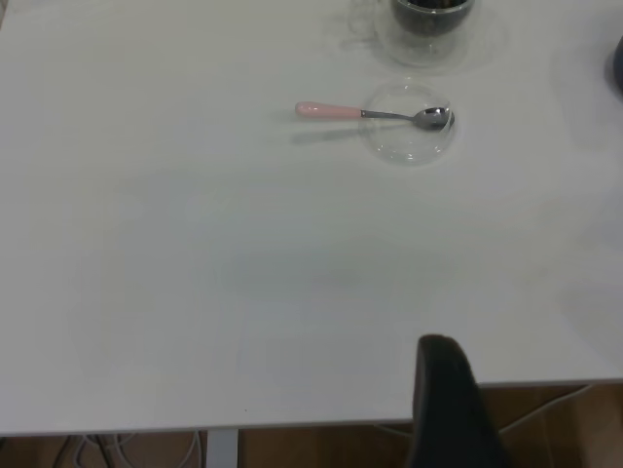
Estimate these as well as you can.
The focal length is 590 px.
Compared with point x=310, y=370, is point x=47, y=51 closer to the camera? Nope
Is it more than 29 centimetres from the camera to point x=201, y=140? Yep
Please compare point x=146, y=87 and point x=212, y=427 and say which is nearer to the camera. Point x=212, y=427
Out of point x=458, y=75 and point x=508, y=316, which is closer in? Point x=508, y=316
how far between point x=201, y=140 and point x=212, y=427 25.7 centimetres
